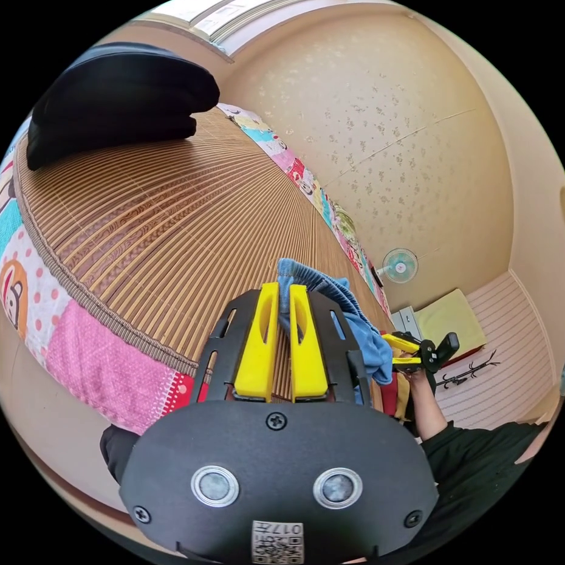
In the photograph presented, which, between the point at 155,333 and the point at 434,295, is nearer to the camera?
the point at 155,333

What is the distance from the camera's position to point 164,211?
196mm

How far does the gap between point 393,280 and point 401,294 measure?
0.745 m

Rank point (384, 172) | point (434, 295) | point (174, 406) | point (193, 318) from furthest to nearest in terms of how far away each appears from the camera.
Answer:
point (434, 295), point (384, 172), point (193, 318), point (174, 406)

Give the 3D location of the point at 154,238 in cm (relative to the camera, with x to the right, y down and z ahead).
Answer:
(-15.6, -5.5, 17.2)

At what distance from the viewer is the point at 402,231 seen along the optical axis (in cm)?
155.5

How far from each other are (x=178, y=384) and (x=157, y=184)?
10.75 inches

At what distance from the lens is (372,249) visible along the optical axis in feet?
5.815

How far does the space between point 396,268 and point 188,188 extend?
1.849 m

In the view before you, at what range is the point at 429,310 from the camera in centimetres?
196.8

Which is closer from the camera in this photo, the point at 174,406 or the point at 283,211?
the point at 174,406

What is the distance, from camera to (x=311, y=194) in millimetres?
978

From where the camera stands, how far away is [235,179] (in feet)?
1.257

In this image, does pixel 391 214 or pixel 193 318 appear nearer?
pixel 193 318

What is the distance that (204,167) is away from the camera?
304 millimetres

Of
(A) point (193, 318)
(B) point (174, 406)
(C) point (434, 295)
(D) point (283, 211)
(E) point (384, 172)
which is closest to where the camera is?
(B) point (174, 406)

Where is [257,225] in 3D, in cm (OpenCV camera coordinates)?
(-5.5, -12.4, 36.4)

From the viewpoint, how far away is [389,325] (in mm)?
1221

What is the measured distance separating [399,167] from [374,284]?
3.732 ft

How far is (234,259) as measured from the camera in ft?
0.878

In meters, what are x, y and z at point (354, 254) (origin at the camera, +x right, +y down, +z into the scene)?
(0.559, -0.222, 1.259)

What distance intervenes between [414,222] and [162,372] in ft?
7.041

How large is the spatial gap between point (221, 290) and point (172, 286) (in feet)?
0.219
